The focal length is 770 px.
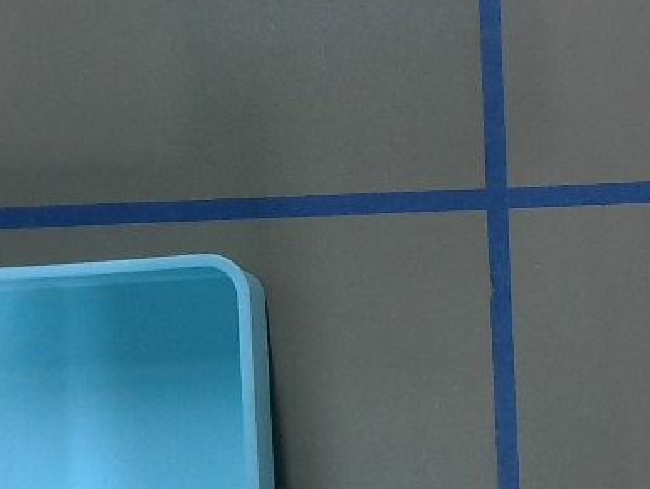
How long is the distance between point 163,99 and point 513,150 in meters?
0.170

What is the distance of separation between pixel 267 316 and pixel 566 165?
161 millimetres

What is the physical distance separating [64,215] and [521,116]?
0.225 meters

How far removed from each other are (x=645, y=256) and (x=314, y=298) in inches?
6.29

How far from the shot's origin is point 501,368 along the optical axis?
14.49 inches

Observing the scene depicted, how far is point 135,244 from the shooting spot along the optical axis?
378mm

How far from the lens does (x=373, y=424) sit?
37.2 centimetres

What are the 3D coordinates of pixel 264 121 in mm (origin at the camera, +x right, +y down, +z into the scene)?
(-29, -59, 374)

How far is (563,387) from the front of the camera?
36.6 centimetres

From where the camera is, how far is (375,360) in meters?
0.372

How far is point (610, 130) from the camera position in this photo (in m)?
0.364

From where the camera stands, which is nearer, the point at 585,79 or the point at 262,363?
the point at 262,363

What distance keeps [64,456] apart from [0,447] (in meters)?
0.031

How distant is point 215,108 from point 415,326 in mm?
143

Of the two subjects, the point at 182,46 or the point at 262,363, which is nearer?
the point at 262,363

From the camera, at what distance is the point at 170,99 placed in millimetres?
377

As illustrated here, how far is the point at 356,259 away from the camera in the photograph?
1.221 feet

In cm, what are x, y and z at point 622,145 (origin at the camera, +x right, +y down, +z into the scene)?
(14.3, -4.8, 36.4)

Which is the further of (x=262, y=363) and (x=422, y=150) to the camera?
(x=422, y=150)

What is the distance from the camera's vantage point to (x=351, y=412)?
373 mm

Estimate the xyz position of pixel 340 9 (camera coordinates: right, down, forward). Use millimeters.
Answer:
(7, -114, 372)
